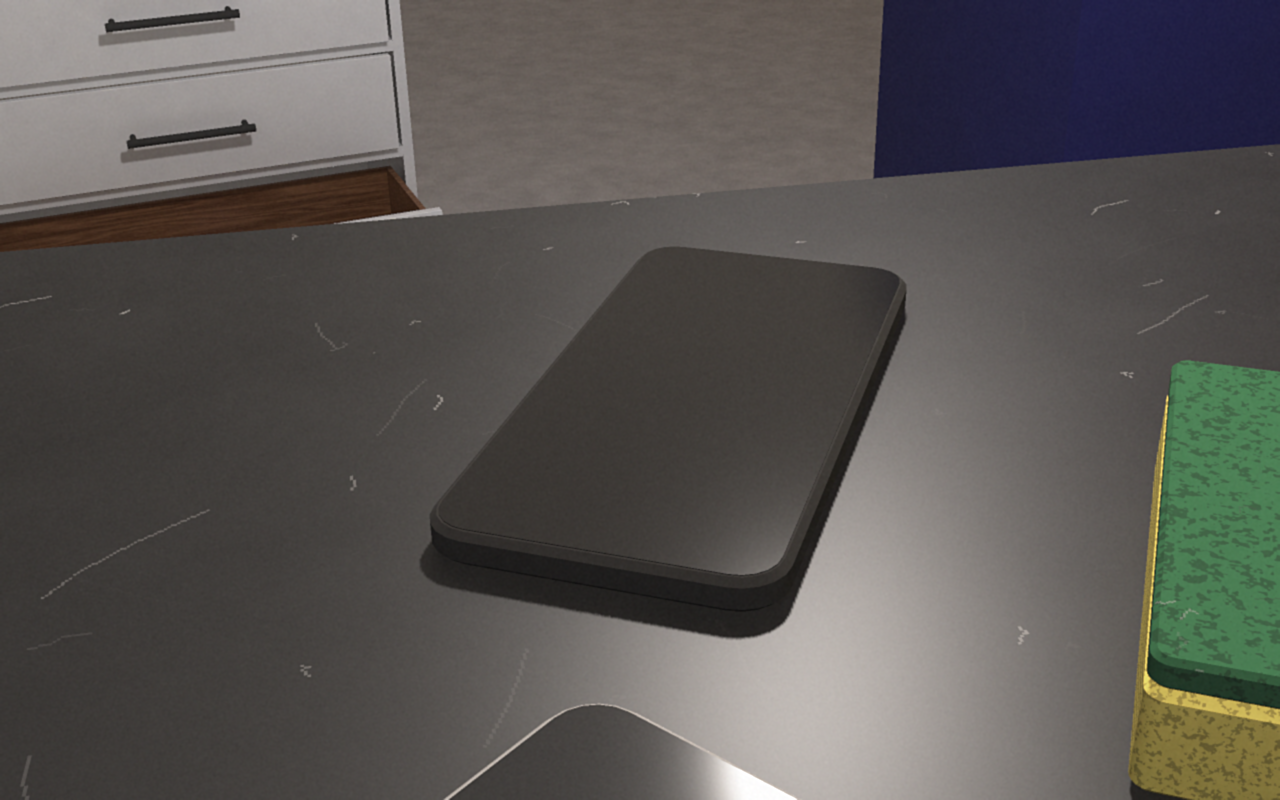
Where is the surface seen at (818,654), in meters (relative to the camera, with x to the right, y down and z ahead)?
(0.033, 0.047, 0.276)

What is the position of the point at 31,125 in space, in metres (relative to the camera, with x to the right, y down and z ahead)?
(-0.773, -0.348, 1.905)

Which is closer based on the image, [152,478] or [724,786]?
[724,786]

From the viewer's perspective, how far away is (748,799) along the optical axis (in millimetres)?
232

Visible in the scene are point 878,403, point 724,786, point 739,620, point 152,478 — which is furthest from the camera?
point 878,403

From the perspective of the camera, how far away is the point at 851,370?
1.178 ft

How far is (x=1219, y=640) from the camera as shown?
0.23 metres

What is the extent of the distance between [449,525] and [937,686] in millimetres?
101

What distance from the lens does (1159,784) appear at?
0.786ft

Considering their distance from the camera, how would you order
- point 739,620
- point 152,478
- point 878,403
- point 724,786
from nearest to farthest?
point 724,786 < point 739,620 < point 152,478 < point 878,403

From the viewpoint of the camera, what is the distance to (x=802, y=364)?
14.26 inches

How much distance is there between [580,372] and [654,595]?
0.278 ft

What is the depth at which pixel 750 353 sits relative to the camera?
14.49 inches

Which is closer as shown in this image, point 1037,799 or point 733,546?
point 1037,799

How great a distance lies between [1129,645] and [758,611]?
69 mm

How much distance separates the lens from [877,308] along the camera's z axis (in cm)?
39.0

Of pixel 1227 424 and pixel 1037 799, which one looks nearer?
pixel 1037 799

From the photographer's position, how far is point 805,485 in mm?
313

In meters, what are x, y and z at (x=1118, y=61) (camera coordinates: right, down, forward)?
(0.477, -0.337, 1.496)

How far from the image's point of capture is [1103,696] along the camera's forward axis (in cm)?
26.4

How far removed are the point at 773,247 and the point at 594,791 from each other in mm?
244

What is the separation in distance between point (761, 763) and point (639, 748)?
0.02 metres

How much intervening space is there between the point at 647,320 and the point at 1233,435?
0.495 ft
